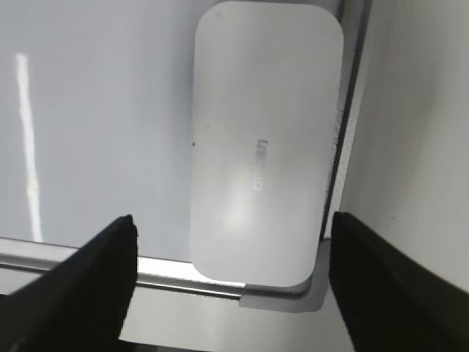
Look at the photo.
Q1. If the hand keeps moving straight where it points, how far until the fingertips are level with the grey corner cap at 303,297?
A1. 53 mm

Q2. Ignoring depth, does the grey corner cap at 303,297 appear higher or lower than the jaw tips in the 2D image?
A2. lower

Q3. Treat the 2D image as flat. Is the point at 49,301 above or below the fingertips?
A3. below

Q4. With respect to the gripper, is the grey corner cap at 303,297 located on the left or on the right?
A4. right

